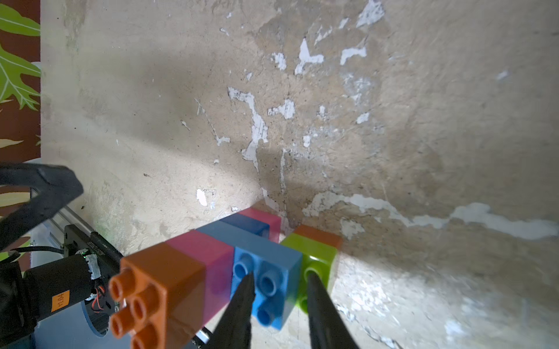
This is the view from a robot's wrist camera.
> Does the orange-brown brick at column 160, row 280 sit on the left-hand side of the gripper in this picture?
Yes
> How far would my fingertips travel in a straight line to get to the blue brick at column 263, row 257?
Roughly 14 millimetres
